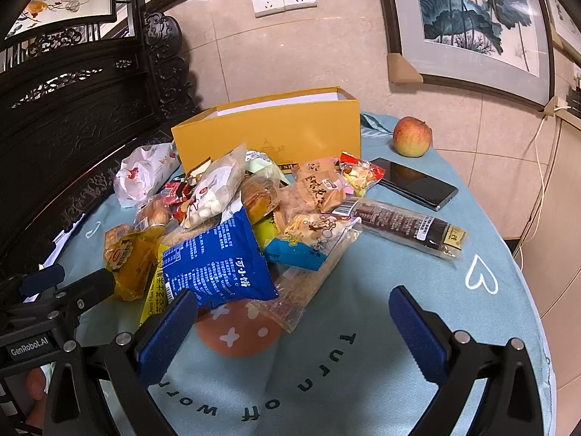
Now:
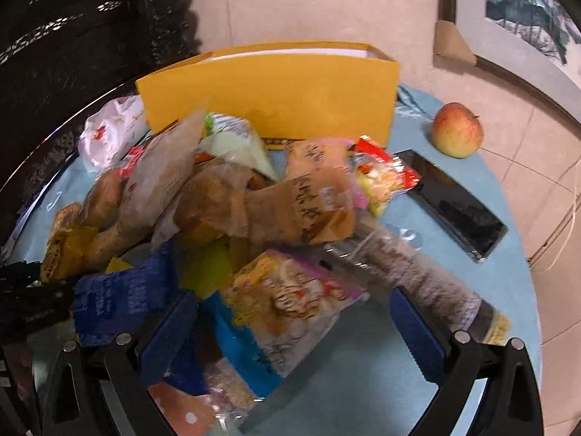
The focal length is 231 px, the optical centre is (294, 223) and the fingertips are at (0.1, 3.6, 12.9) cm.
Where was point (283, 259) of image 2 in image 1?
[310, 214]
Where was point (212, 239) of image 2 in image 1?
[261, 217]
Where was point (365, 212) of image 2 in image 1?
[352, 195]
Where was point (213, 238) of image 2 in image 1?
[263, 215]
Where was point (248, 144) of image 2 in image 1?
[272, 164]
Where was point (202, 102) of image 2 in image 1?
[225, 144]
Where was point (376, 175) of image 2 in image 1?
[355, 173]
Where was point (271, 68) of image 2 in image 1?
[276, 116]
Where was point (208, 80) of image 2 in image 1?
[228, 127]
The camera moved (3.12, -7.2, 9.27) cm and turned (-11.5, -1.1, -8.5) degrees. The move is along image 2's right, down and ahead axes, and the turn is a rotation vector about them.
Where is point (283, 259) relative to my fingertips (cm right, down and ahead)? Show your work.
In image 1: (310, 214)
Lens distortion: small
With the camera's turn undone = (310, 214) rotated by (11.5, 1.1, 8.5) degrees = (320, 170)
Disparity in y = 170 - 259 = -89 px
Pixels from centre = 170 - 223 = -53 px
Depth = (focal length * move down - pixels from centre * move ahead) / disparity = (231 * (-7.2) - (-53) * 9.27) / (-89) = (-1663.2 - (-491.31)) / (-89) = -1171.89 / (-89) = 13.2 cm
Right of the camera = (x - centre x) * depth / focal length = (283 - 294) * 13.2 / 231 = -0.6 cm
Down from the camera = (y - centre y) * depth / focal length = (259 - 223) * 13.2 / 231 = 2.1 cm
Offset = (right, down, depth) - fingertips = (-0.6, 2.1, 13.2) - (0.1, 3.6, 12.9) = (-0.7, -1.5, 0.3) cm
Between the fingers? maybe
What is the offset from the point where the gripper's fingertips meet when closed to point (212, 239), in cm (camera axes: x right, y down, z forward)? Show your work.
In image 1: (261, 217)
Lens distortion: small
With the camera's turn undone = (261, 217) rotated by (11.5, 1.1, 8.5) degrees = (269, 165)
Disparity in y = 165 - 239 = -74 px
Pixels from centre = 165 - 223 = -58 px
Depth = (focal length * move down - pixels from centre * move ahead) / disparity = (231 * (-7.2) - (-58) * 9.27) / (-74) = (-1663.2 - (-537.66)) / (-74) = -1125.54 / (-74) = 15.2 cm
Right of the camera ~ -5.6 cm
Down from the camera ~ 1.1 cm
Offset = (right, down, depth) - fingertips = (-5.6, 1.1, 15.2) - (0.1, 3.6, 12.9) = (-5.7, -2.5, 2.3) cm
Between the fingers? no
